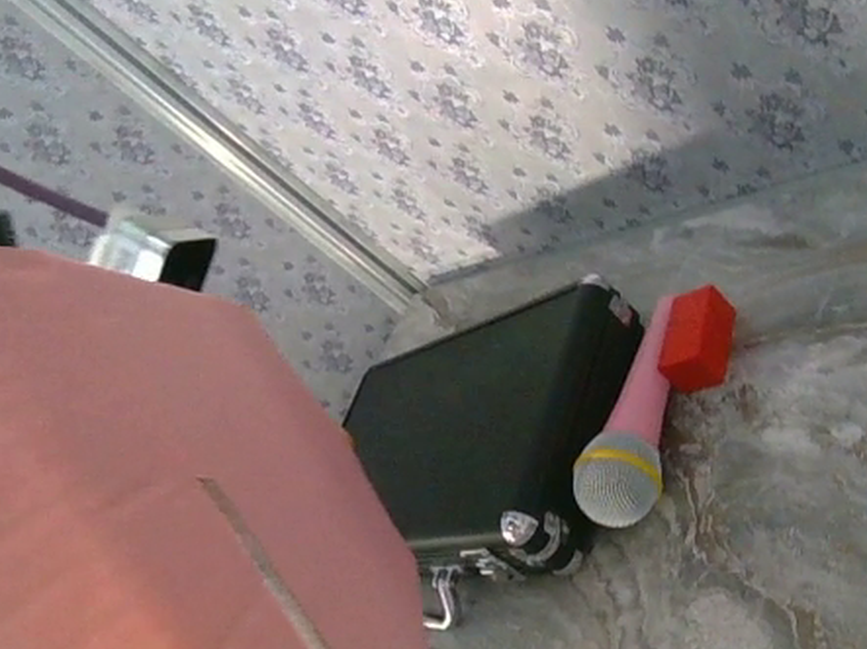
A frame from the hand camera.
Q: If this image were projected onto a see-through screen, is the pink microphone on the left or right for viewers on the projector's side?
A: right
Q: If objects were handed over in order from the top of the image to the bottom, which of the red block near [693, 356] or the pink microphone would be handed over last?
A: the pink microphone
